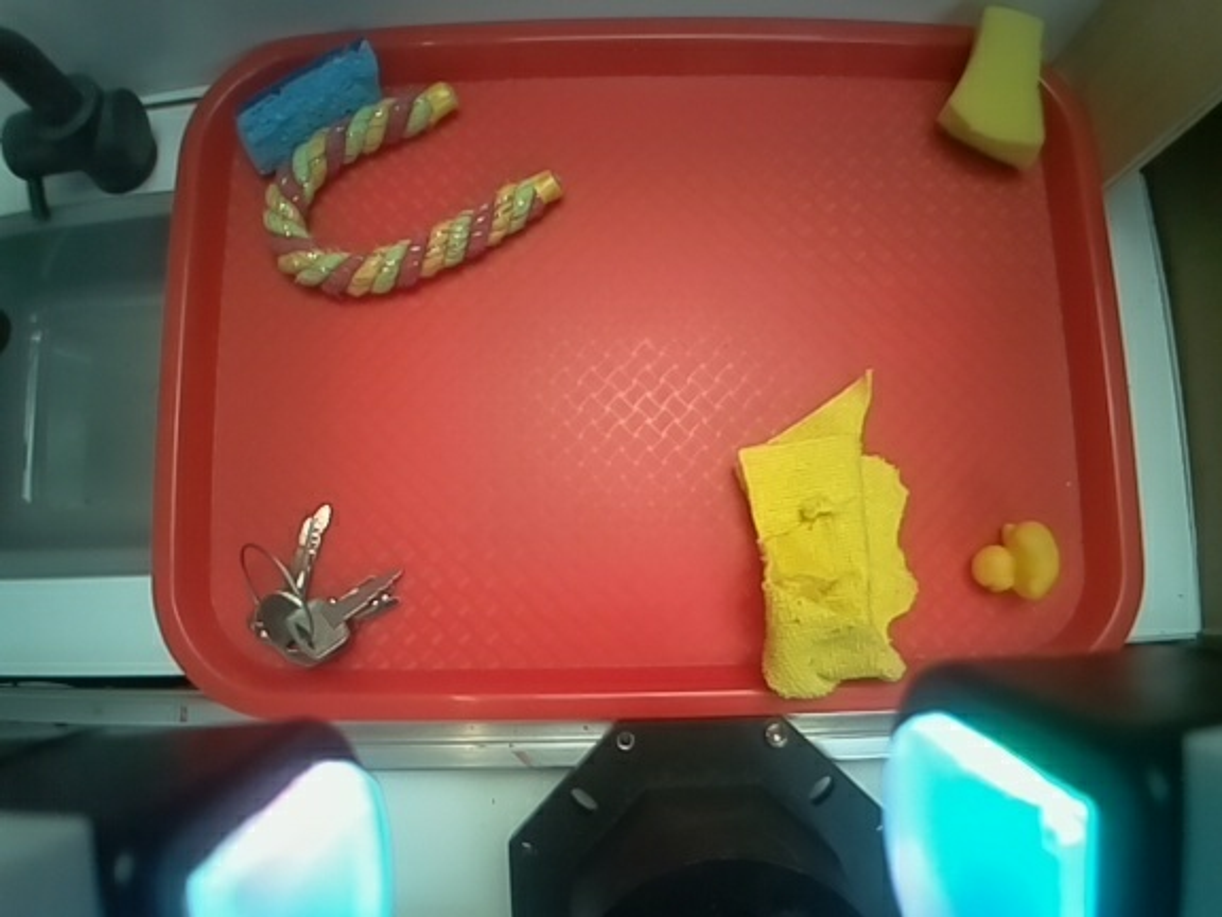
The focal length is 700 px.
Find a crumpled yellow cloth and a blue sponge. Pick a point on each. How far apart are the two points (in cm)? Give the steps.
Crumpled yellow cloth: pixel (830, 555), depth ≈ 28.0 cm
Blue sponge: pixel (308, 100), depth ≈ 29.3 cm
Gap across the image ≈ 29.7 cm
Depth gap = 29.3 − 28.0 = 1.3 cm
Distance = √(gap across the image² + depth gap²) = √(29.7² + 1.3²) = 29.7 cm
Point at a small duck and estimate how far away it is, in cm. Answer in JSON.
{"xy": [1019, 563], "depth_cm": 28.7}
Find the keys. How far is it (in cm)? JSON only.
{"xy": [308, 606], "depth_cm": 28.4}
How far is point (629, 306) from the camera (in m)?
0.304
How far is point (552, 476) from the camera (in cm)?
29.7
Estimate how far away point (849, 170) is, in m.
0.310
